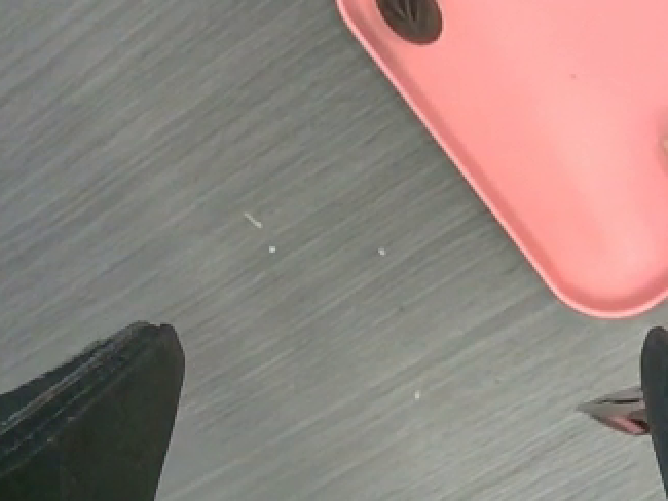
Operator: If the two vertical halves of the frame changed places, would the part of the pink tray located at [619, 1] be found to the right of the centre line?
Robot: no
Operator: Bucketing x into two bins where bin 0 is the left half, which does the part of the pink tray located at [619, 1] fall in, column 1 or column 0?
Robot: column 1
